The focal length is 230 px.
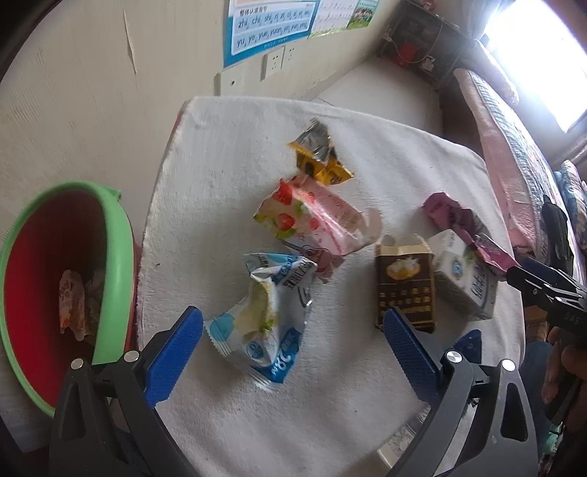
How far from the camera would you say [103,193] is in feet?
0.470

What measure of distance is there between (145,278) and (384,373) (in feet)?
0.721

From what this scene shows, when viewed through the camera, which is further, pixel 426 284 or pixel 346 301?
pixel 346 301

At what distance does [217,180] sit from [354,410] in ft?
0.789

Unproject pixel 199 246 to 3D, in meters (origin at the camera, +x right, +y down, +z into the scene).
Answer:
(-0.076, -0.001, 0.171)

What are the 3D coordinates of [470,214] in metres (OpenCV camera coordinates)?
(0.189, -0.036, 0.186)

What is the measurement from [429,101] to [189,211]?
1.934m

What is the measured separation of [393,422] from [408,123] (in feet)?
4.524

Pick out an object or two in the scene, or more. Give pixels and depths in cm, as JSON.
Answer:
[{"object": "white milk carton", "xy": [462, 279], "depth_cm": 17.1}, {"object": "strawberry-print wrapper", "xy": [308, 217], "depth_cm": 15.8}, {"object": "crumpled blue-and-white wrapper", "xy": [264, 316], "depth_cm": 13.4}, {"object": "yellow wrapper", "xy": [319, 158], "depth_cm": 16.3}, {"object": "white towel", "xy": [228, 154], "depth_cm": 20.4}, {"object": "brown cigarette box", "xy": [404, 283], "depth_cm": 16.7}]

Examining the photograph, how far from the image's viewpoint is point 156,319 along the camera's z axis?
14.5 cm

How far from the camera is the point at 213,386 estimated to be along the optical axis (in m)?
0.139

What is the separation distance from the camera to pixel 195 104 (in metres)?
0.219

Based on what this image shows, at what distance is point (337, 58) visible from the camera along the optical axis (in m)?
0.823

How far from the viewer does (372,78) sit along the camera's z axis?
1158 millimetres

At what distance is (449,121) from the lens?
3.269 feet

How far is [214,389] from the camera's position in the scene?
0.455 ft

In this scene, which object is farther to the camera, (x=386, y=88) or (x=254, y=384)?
(x=386, y=88)
